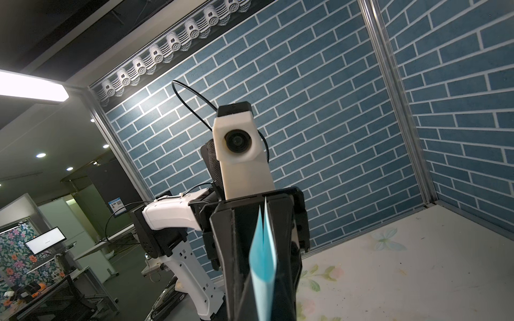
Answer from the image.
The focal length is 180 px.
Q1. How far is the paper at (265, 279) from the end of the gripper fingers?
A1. Looks like 12 millimeters.

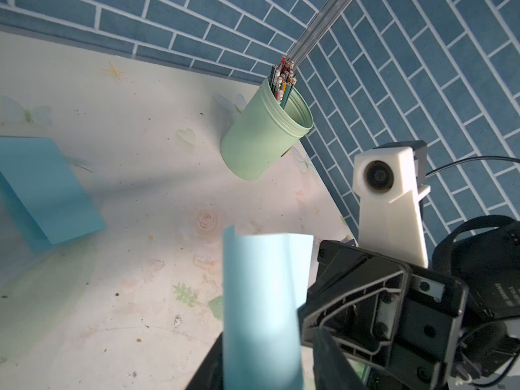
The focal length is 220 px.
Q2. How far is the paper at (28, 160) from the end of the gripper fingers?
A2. Looks like 322 millimeters.

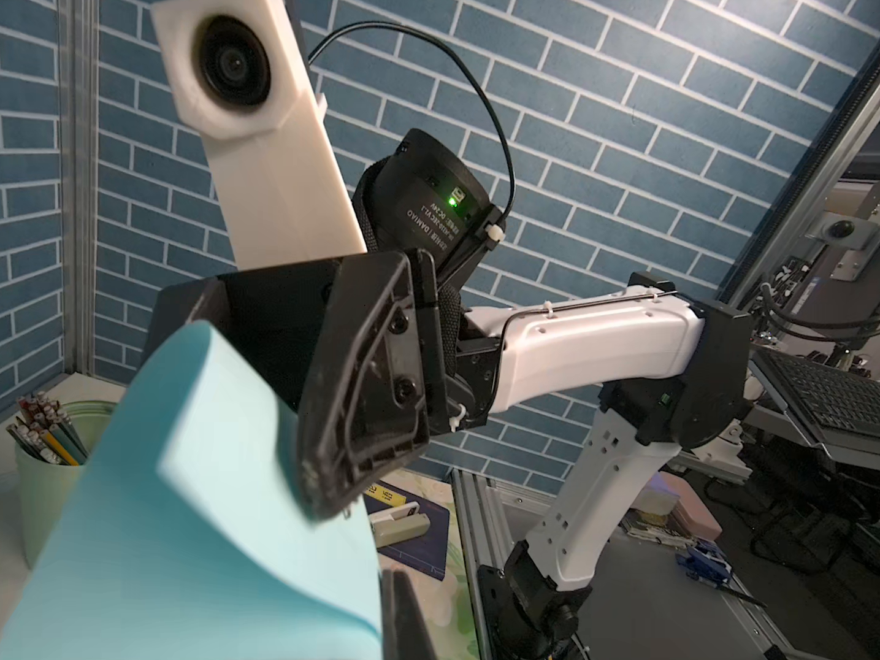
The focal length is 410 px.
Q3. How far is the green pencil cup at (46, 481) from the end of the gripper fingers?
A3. Looks like 420 millimeters.

